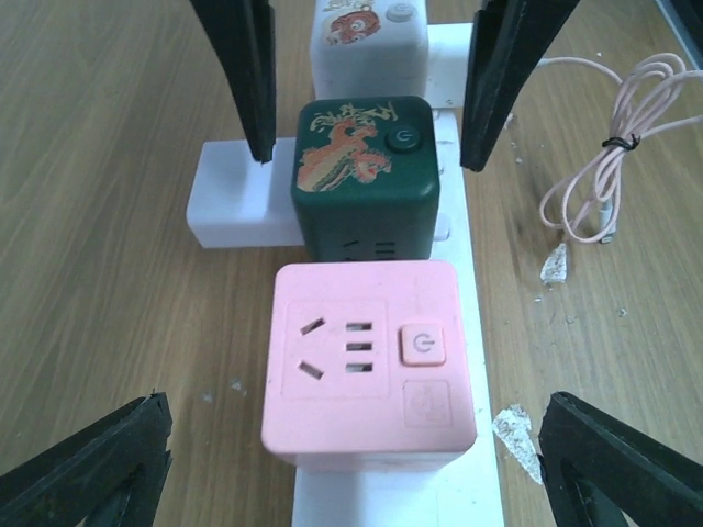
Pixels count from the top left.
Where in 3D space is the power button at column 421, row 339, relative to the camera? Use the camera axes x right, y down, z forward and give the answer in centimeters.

[2.1, 2.1, 12.6]

